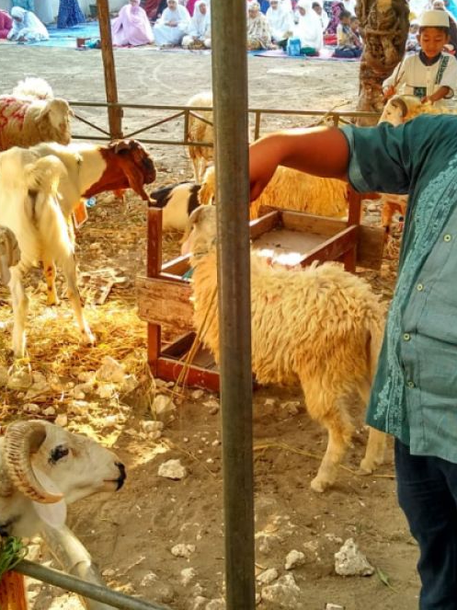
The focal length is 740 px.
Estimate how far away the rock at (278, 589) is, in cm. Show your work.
Opposite edges: (260, 592), (301, 592)
Physical size ≈ 17.5 cm
Apparent size = 301 − 260 = 41 px
Depth = focal length × physical size ÷ apparent size = 740 × 17.5 ÷ 41 = 315.9 cm
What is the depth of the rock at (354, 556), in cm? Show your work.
Opposite edges: (333, 567), (374, 567)
Physical size ≈ 17.9 cm
Apparent size = 374 − 333 = 41 px
Depth = focal length × physical size ÷ apparent size = 740 × 17.9 ÷ 41 = 323.1 cm
